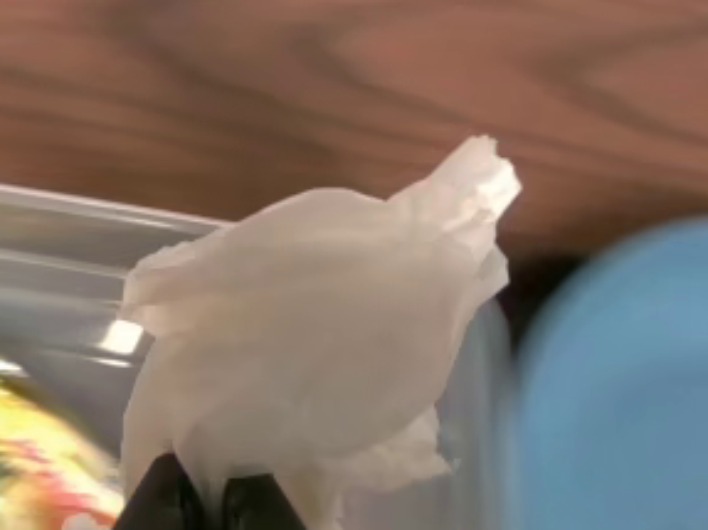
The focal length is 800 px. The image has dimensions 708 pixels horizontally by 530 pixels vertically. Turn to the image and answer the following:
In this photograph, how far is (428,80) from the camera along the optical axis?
0.356 meters

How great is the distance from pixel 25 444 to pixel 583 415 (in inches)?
7.69

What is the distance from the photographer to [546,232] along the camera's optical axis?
0.340m

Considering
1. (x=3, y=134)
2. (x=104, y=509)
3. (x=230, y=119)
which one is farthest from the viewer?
(x=230, y=119)

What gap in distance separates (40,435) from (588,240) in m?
0.225

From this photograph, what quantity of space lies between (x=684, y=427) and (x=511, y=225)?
0.094 m

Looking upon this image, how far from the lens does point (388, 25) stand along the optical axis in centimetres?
36.2

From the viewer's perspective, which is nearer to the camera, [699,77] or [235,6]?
[235,6]

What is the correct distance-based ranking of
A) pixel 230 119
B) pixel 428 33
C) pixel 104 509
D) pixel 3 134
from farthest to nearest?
1. pixel 428 33
2. pixel 230 119
3. pixel 3 134
4. pixel 104 509

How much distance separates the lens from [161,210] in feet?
0.998

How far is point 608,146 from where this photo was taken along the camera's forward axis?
0.363 metres

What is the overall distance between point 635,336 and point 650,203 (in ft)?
0.212

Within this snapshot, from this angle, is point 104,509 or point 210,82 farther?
point 210,82

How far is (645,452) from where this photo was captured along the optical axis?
0.311 metres

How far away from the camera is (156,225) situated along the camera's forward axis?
0.976 feet

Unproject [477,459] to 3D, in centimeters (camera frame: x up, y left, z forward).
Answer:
(-6.7, -4.1, 29.5)

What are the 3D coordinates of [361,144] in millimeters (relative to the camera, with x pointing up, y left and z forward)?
(50, -2, 336)

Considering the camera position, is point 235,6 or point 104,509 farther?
point 235,6

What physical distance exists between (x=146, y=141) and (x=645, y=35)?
0.771 ft

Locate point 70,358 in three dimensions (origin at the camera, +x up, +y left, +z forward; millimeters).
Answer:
(-33, 99, 270)

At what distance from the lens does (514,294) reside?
326 millimetres

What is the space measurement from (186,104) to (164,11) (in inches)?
1.94

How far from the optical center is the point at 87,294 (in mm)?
279
